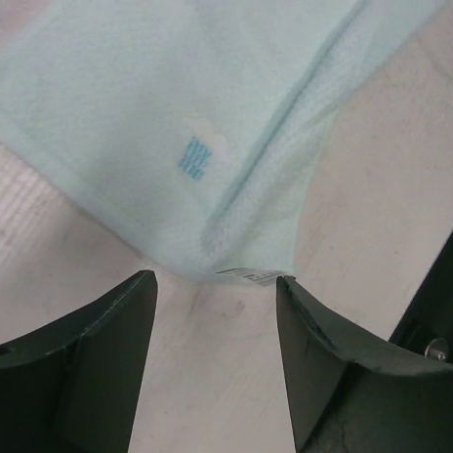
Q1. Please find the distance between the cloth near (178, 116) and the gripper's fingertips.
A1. Distance is 0.128m.

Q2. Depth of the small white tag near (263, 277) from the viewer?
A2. It's 0.271m away.

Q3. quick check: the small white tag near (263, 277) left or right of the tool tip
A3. right

